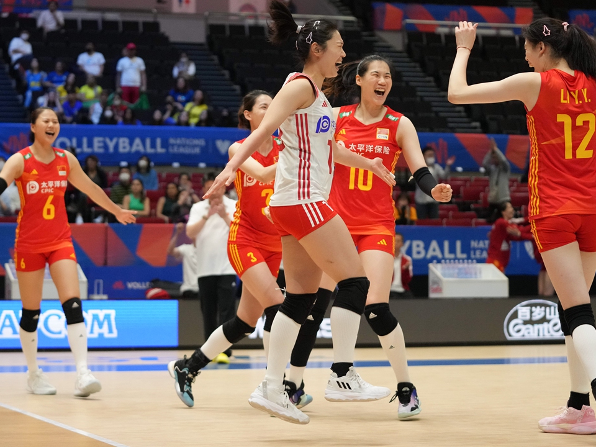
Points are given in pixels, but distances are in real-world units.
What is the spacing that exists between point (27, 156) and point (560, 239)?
409 centimetres

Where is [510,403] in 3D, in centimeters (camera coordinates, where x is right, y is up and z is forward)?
(142, -120, 575)

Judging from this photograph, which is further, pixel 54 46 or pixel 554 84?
pixel 54 46

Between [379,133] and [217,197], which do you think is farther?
[217,197]

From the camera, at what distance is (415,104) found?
62.9 feet

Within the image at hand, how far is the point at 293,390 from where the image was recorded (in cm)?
512

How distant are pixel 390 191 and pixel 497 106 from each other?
1502 cm

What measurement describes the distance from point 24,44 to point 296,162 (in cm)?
1511

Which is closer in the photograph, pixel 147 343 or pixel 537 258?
pixel 147 343

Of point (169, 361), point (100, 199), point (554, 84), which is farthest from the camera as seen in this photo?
point (169, 361)

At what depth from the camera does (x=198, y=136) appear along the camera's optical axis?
619 inches

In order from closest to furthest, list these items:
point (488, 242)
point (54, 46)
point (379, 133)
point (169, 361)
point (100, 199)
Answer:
point (379, 133), point (100, 199), point (169, 361), point (488, 242), point (54, 46)

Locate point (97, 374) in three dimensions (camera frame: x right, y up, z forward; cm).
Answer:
(-180, -135, 773)

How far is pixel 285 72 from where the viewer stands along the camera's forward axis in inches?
757

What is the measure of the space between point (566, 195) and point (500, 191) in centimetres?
1083

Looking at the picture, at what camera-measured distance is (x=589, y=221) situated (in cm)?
450

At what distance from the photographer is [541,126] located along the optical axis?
458 centimetres

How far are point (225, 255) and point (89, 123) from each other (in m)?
7.85

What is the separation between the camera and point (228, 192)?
44.2ft

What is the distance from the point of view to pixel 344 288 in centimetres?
448

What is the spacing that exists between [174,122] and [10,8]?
681 cm

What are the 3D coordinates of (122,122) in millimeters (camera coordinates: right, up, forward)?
(-3285, 1890, 16183)

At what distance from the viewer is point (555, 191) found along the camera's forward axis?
4513 mm
